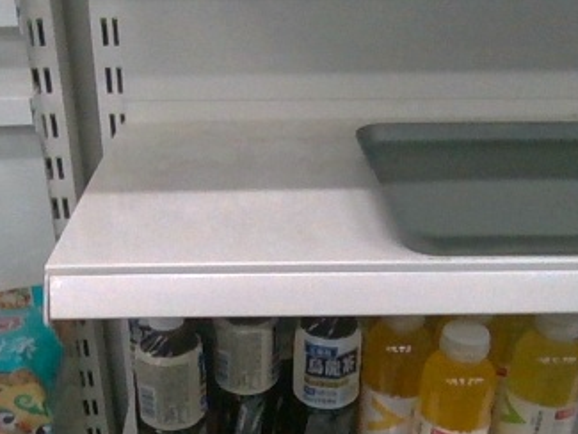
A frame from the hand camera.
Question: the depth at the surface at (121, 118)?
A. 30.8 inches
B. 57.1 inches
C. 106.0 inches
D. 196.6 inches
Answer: A

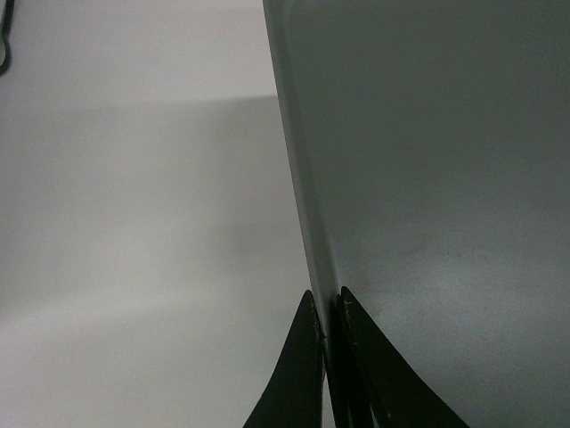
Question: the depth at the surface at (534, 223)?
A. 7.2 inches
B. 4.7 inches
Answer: B

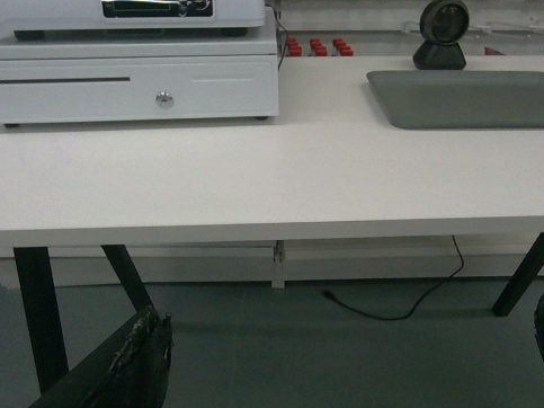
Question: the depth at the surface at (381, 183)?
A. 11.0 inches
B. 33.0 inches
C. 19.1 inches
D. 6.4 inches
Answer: C

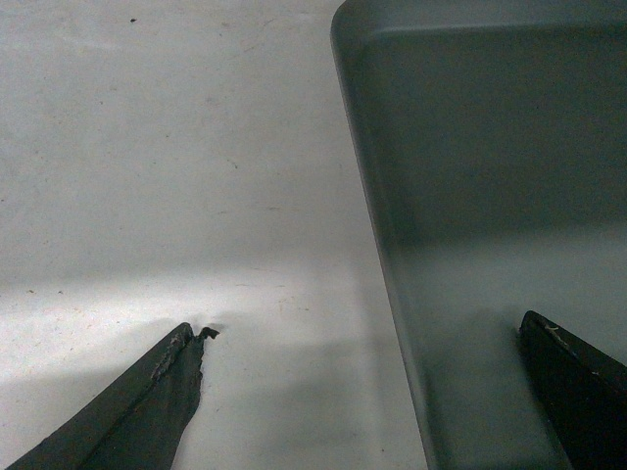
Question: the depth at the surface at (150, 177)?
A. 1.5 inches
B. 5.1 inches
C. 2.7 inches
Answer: B

